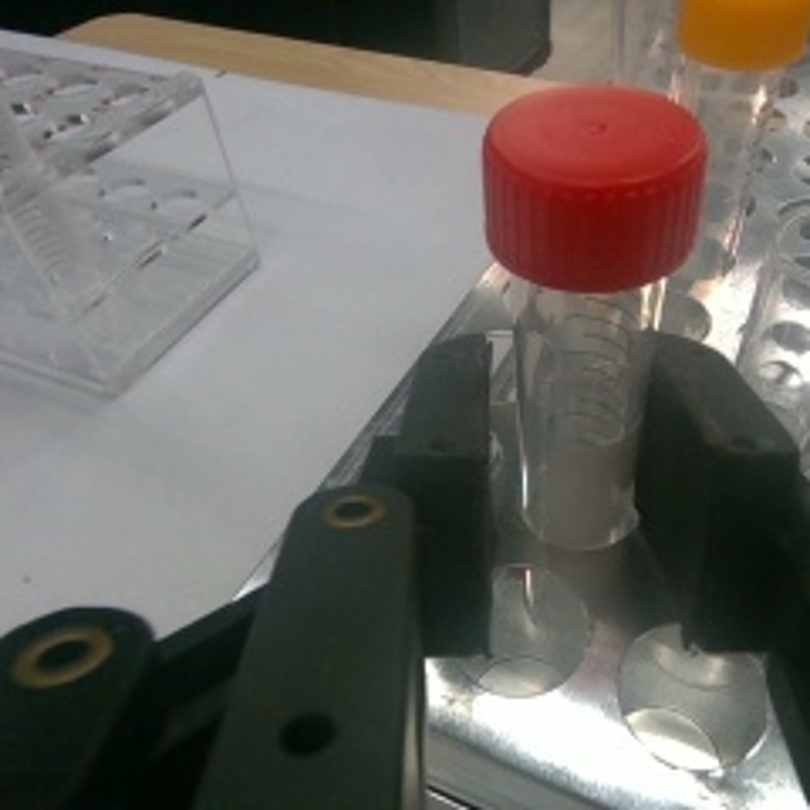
1. Would the red cap at (595, 150) need a longer hook than the orange cap at (744, 35) to pull it in to the camera?
no
2. If the left and right halves of the photo were swapped, would the orange cap at (744, 35) end up in the left half?
yes
3. After a left-right flip of the image, is the orange cap at (744, 35) to the right or left of the red cap at (595, 150)?
left
4. If the camera focused exactly on the orange cap at (744, 35), would the red cap at (595, 150) be blurred because it lies behind the focus or in front of the focus?
in front of the focus
